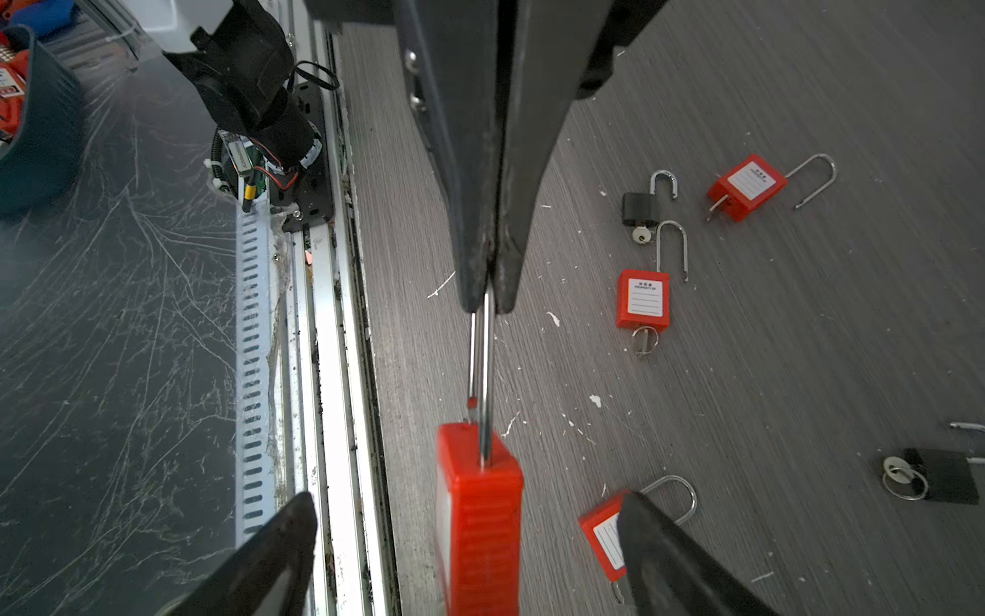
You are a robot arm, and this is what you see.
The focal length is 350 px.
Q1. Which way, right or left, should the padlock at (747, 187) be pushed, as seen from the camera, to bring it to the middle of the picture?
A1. Left.

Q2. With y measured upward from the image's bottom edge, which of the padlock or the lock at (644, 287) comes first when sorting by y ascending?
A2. The lock.

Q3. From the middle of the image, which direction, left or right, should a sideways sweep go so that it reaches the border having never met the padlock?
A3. Left.

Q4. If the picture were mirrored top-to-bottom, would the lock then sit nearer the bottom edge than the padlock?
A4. No.

